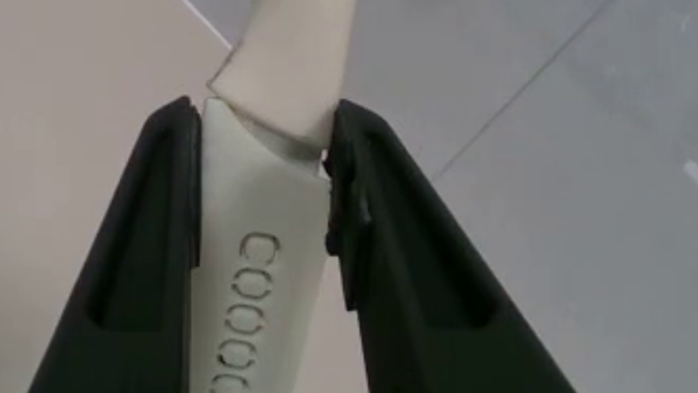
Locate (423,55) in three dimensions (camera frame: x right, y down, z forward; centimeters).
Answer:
(5.5, -11.0, 54.8)

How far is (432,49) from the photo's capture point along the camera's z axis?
542mm

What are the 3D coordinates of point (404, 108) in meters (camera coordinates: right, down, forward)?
(0.043, -0.073, 0.578)

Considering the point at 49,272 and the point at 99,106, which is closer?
the point at 49,272

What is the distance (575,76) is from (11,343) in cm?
40.2

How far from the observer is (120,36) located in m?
0.590

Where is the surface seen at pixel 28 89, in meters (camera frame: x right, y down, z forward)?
(-0.251, -0.083, 0.501)

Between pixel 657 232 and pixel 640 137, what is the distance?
68mm

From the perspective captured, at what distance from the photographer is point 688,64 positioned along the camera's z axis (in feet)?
1.487

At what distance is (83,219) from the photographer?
1.518 feet

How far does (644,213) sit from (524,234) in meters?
0.091

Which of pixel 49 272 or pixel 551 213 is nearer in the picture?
pixel 49 272

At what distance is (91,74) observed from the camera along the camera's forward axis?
0.545 metres

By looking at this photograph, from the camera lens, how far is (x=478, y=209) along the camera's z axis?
0.589 metres

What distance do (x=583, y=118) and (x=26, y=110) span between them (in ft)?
1.322

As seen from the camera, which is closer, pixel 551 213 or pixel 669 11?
pixel 669 11

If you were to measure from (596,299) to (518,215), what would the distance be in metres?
0.081

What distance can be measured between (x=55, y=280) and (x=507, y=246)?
35.4 cm

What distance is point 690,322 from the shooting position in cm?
52.6

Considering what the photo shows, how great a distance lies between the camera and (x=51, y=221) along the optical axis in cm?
44.8

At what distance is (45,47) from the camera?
0.536 meters
